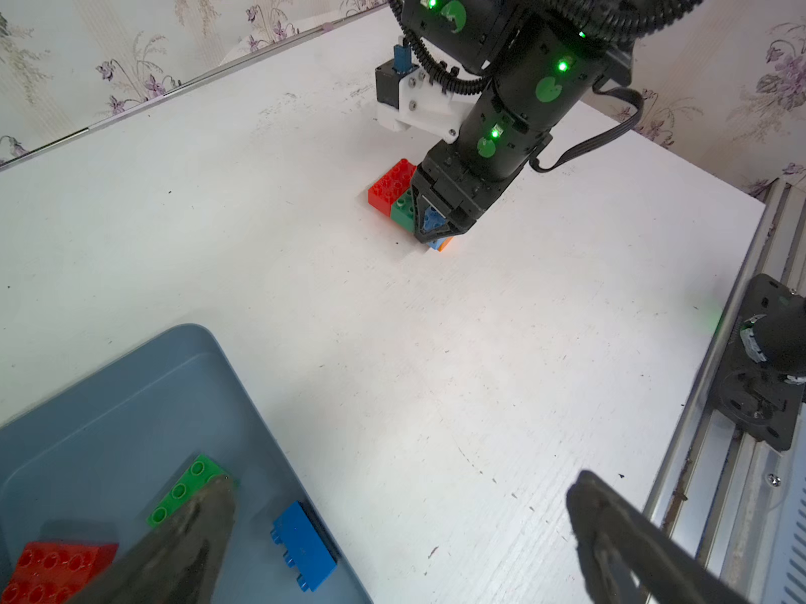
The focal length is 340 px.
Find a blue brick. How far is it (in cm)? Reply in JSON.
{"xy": [303, 546], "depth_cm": 22.3}
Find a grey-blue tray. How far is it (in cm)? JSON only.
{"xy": [137, 376], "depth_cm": 28.2}
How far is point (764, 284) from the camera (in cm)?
40.1
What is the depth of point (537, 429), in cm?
30.7
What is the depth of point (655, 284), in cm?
39.9
